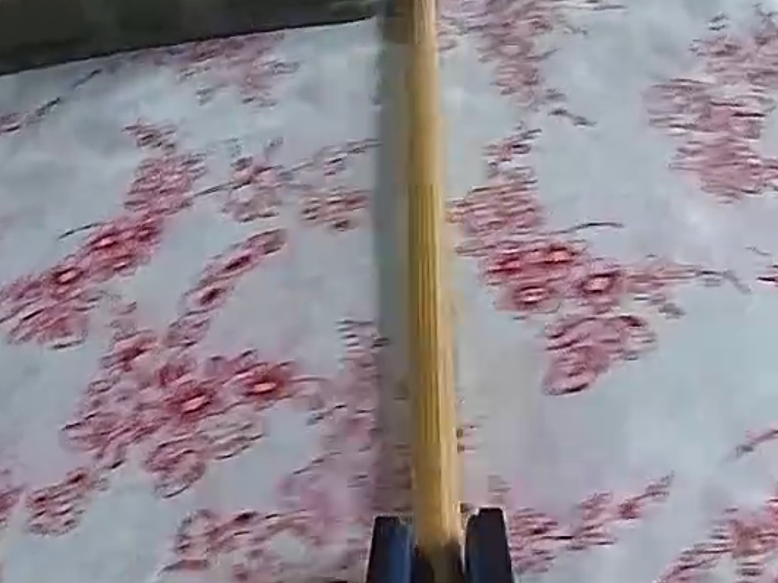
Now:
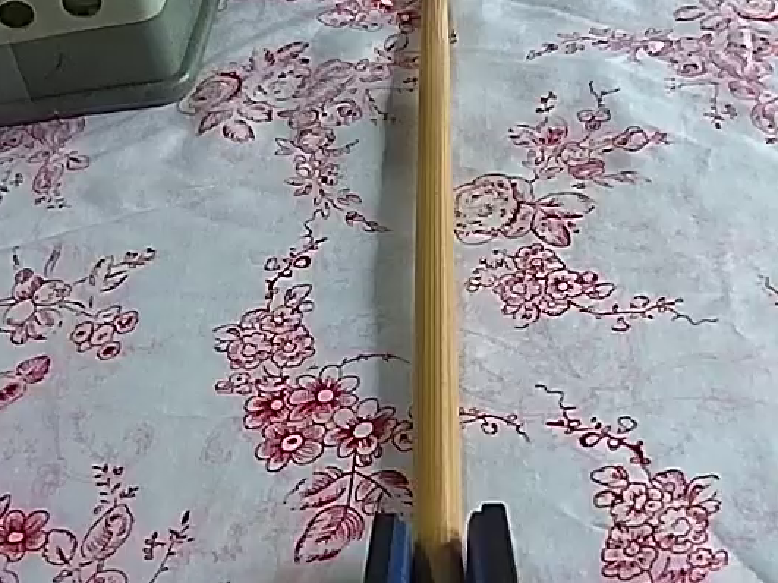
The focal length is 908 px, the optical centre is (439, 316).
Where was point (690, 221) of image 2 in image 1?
out of view
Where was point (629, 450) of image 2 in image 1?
out of view
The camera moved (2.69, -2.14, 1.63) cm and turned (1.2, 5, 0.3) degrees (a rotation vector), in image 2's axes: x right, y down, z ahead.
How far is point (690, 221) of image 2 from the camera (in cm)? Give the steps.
In image 1: out of view, so can't triangulate
Depth by eye ≈ 17.7 cm
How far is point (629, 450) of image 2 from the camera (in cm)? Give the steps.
In image 1: out of view, so can't triangulate
Depth by eye ≈ 14.3 cm
